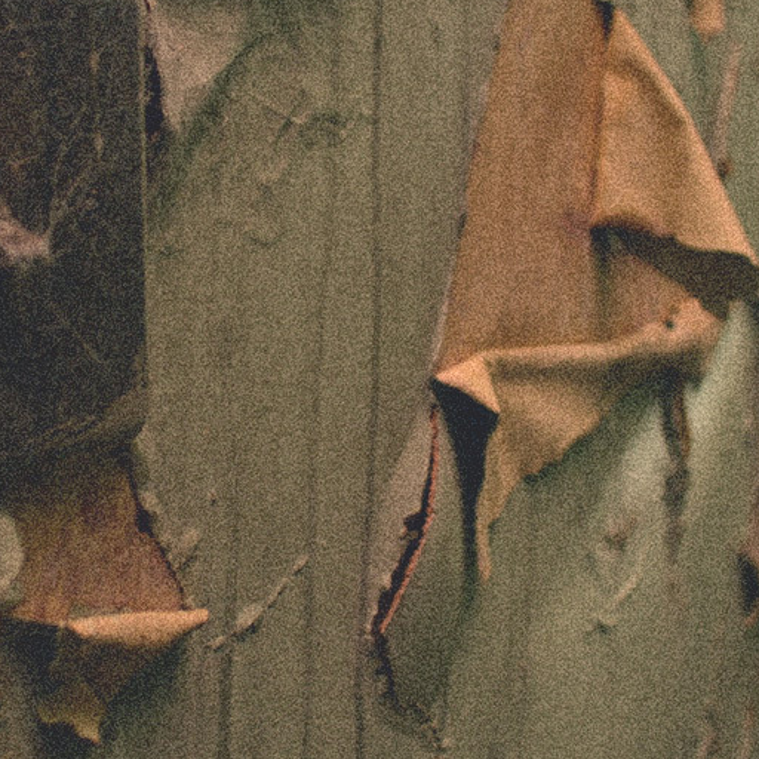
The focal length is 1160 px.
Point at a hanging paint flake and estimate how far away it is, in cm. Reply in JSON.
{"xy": [571, 258], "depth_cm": 10.5}
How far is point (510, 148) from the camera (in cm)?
9.6
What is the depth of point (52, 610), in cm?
6.3
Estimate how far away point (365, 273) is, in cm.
8.3
